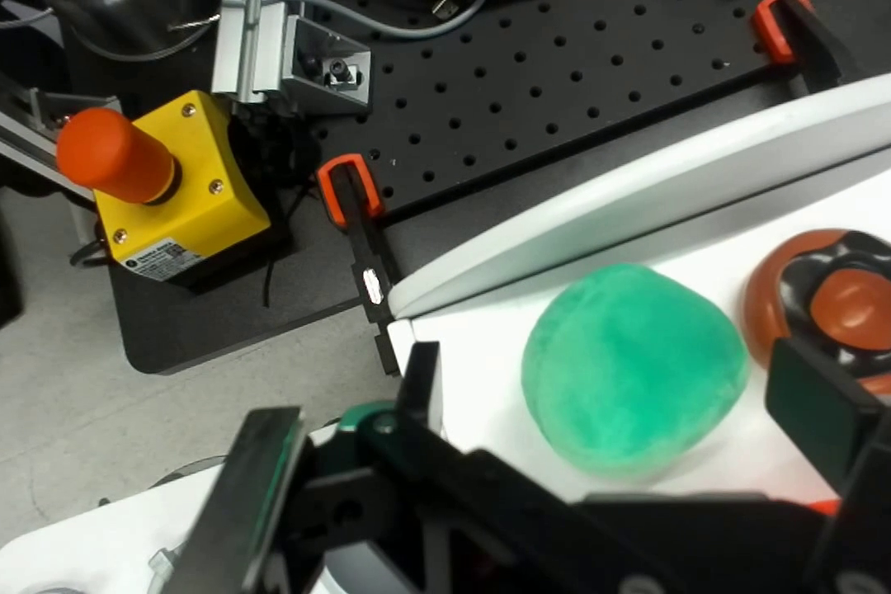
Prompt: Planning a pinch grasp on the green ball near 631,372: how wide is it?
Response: 6.3 centimetres

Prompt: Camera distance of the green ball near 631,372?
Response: 16.4 centimetres

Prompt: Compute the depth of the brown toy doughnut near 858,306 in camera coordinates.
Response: 19.5 centimetres

